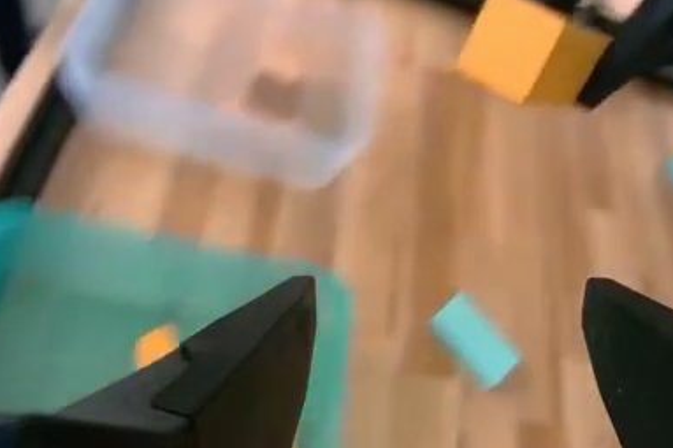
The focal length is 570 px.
1. which way does the teal block @ x=468, y=332 move in the image to get to the orange block @ x=531, y=53, up or down?
A) down B) up
B
2. Toward the orange block @ x=531, y=53: does the teal block @ x=468, y=332 go closer to the camera or farther from the camera?
A) farther B) closer
B
3. In terms of width, is the teal block @ x=468, y=332 larger than 8 cm?
A) No B) Yes
A
